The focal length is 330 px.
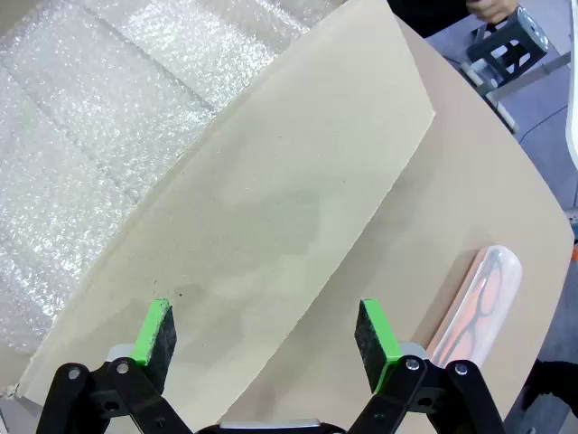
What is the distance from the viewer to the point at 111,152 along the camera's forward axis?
0.218 meters

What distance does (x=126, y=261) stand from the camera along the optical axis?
0.438 feet

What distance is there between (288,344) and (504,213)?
0.275 meters

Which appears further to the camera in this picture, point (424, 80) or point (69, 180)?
point (424, 80)

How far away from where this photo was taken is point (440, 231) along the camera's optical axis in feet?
0.937

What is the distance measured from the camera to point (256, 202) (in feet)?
0.558

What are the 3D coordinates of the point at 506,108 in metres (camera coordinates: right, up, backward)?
(1.238, 0.659, -1.497)

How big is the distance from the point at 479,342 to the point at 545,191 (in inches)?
9.12

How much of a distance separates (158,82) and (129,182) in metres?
0.084

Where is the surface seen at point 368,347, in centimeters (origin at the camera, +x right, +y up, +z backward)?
(3.1, -5.0, -12.2)

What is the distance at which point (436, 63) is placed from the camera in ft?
1.022

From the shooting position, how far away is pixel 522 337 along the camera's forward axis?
0.310 m

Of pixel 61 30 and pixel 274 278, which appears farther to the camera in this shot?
pixel 61 30

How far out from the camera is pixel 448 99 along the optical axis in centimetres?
30.9

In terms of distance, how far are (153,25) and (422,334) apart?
1.200ft

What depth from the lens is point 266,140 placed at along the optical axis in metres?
0.164

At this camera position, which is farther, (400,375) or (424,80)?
(424,80)
